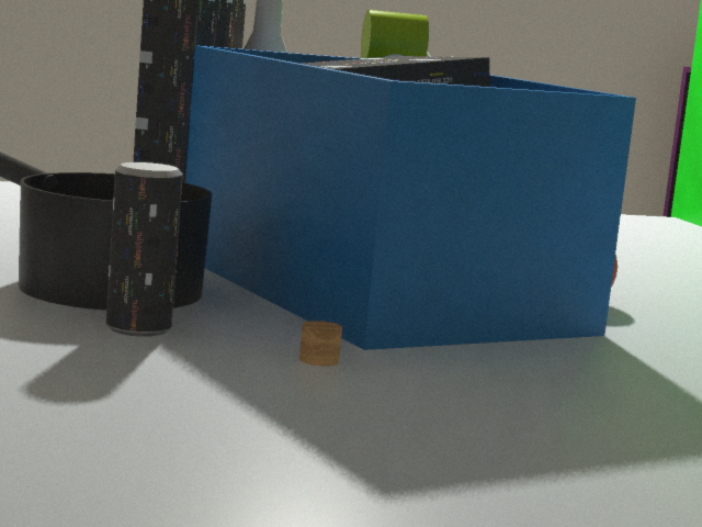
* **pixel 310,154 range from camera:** 117 centimetres
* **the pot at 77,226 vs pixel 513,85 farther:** pixel 513,85
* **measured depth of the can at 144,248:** 106 centimetres
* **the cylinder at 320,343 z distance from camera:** 104 centimetres
